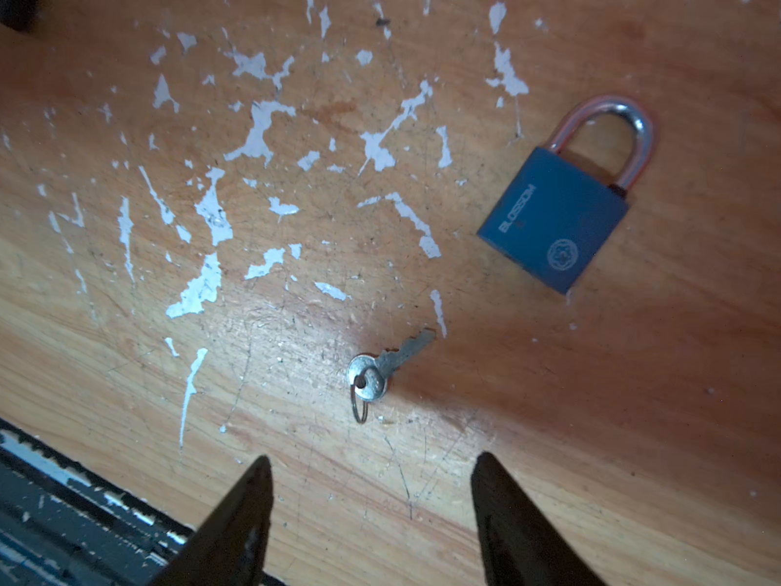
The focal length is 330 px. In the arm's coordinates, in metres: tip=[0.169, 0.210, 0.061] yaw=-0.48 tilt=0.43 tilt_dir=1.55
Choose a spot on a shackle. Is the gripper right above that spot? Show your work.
Shackle: pixel (622, 106)
Spot straight below the gripper: (395, 396)
Offset right in the image ≈ 0.081 m
Offset up in the image ≈ 0.105 m
Image right, in the arm's axes = (cos(yaw), sin(yaw)) = (cos(-0.48), sin(-0.48)) = (0.887, -0.462)
Image up, in the arm's axes = (-sin(yaw), cos(yaw)) = (0.462, 0.887)
Move = offset right × image right + offset up × image up = 0.081 × (0.887, -0.462) + 0.105 × (0.462, 0.887) = (0.120, 0.056) m
New position = tip + move = (0.169, 0.210) + (0.120, 0.056) = (0.289, 0.266) m
Distance to move = √(0.120² + 0.056²) = 0.132 m
Lined up (within 0.02 m)? 0.132 ≥ 0.02, so no
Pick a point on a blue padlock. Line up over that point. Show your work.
Blue padlock: pixel (550, 222)
Spot straight below the gripper: (395, 396)
Offset right in the image ≈ 0.057 m
Offset up in the image ≈ 0.068 m
Image right, in the arm's axes = (cos(yaw), sin(yaw)) = (cos(-0.48), sin(-0.48)) = (0.887, -0.462)
Image up, in the arm's axes = (-sin(yaw), cos(yaw)) = (0.462, 0.887)
Move = offset right × image right + offset up × image up = 0.057 × (0.887, -0.462) + 0.068 × (0.462, 0.887) = (0.082, 0.034) m
New position = tip + move = (0.169, 0.210) + (0.082, 0.034) = (0.251, 0.244) m
Distance to move = √(0.082² + 0.034²) = 0.089 m
Lined up already (within 0.02 m)? 0.089 ≥ 0.02, so no
